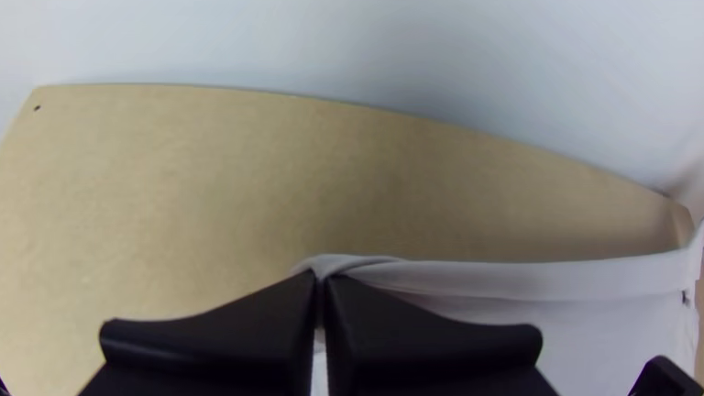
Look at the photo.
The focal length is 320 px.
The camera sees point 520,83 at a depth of 24 cm.
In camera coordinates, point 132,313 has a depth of 12 cm.
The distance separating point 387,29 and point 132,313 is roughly 23 cm.
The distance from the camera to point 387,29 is 19 cm.
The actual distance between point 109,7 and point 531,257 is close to 34 cm.
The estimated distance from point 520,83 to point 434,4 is 12 cm.
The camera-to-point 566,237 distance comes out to 22 cm.
